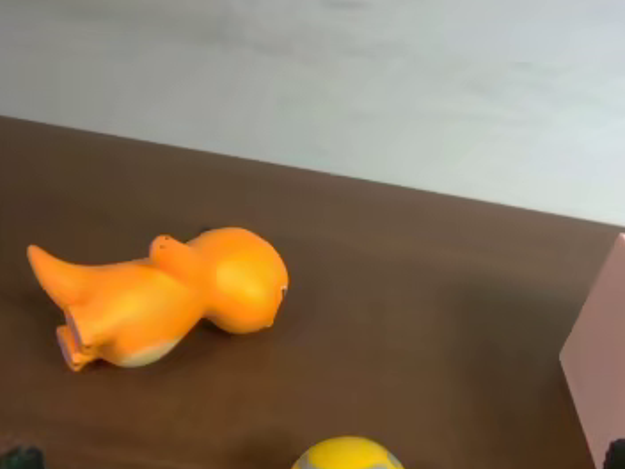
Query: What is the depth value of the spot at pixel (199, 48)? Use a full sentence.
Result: From the lens, the spot at pixel (199, 48) is about 59.0 cm away.
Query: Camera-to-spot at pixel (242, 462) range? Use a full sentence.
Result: In camera coordinates, the spot at pixel (242, 462) has a depth of 28.7 cm.
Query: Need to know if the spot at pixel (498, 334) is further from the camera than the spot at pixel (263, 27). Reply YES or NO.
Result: NO
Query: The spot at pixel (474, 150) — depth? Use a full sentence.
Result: Seen from the camera, the spot at pixel (474, 150) lies at a depth of 60.3 cm.
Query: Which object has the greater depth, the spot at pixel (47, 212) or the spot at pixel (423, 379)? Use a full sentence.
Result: Of the two, the spot at pixel (47, 212) and the spot at pixel (423, 379), the farther is the spot at pixel (47, 212).
